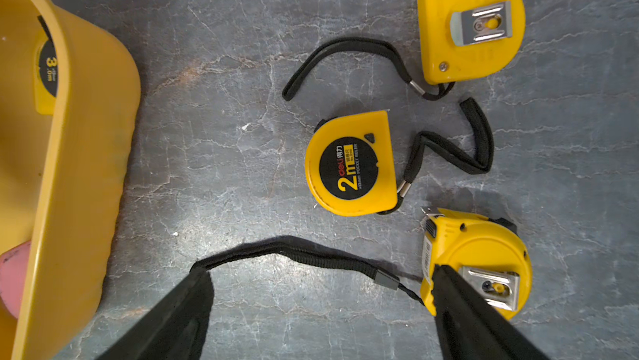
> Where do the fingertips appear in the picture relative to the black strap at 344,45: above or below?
Below.
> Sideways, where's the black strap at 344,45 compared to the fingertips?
1.5 cm to the right.
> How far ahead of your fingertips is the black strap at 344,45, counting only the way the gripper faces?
Around 12.3 cm.
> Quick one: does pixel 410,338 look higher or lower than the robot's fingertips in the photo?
Lower.
